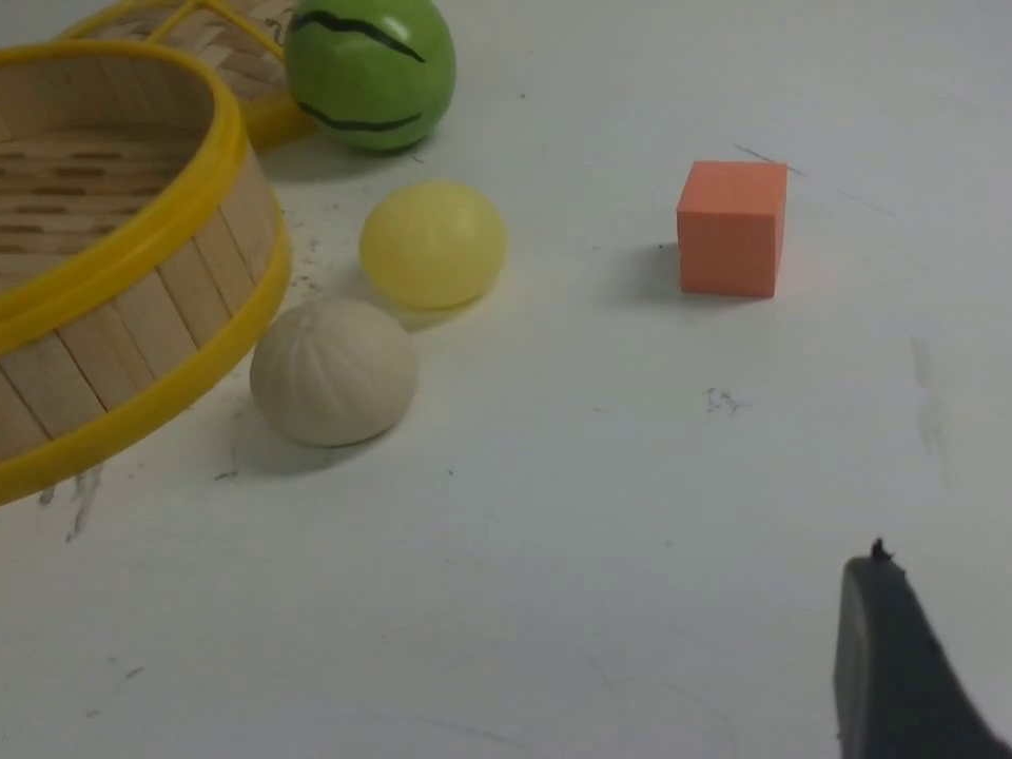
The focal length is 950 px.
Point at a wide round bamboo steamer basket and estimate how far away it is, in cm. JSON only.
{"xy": [33, 175], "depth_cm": 41.3}
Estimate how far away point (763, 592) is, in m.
0.26
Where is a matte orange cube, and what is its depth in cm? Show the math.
Location: (732, 207)
Opposite edges: (724, 295), (735, 161)
Apparent size = √((735 − 724)² + (295 − 161)²) = 134 px
Real size ≈ 4.8 cm
Depth = focal length × real size ÷ apparent size = 950 × 4.8 ÷ 134 = 34.0 cm
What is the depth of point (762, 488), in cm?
28.4
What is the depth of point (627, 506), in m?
0.28
